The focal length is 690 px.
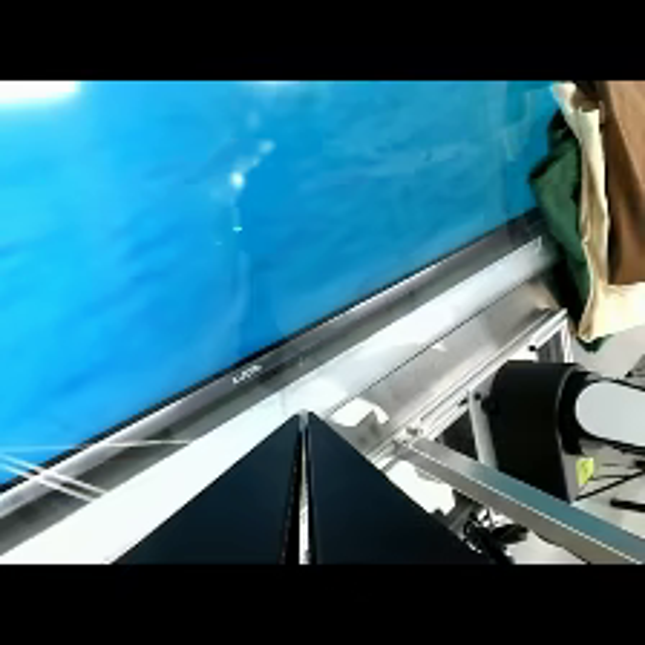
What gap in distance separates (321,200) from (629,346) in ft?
2.32

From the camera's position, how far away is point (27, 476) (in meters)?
0.39

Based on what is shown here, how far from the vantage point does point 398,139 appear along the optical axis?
0.62 m

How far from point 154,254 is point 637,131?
0.63 m

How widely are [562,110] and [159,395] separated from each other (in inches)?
24.17

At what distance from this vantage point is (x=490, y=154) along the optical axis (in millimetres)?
738

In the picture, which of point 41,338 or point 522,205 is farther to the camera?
point 522,205

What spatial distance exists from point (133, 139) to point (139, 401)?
0.542 feet

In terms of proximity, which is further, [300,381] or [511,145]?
[511,145]

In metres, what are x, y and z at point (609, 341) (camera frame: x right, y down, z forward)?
(0.442, 0.011, 0.990)

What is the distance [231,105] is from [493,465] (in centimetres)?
44.1

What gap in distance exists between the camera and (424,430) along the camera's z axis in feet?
2.01

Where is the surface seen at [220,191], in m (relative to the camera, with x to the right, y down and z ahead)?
(-0.056, -0.099, 0.481)

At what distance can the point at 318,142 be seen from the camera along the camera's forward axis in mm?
547

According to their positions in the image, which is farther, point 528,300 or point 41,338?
point 528,300

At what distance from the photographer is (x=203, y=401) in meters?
0.48

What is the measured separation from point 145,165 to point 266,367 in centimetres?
17.3

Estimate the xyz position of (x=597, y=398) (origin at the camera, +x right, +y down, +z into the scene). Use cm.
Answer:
(26.7, 5.9, 62.3)

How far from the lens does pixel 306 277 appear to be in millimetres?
549

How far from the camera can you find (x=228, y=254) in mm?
491

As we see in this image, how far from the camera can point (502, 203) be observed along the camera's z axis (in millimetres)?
762

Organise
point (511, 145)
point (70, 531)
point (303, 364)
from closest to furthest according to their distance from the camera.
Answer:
point (70, 531) → point (303, 364) → point (511, 145)

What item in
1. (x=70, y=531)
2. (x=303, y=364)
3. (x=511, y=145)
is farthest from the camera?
(x=511, y=145)
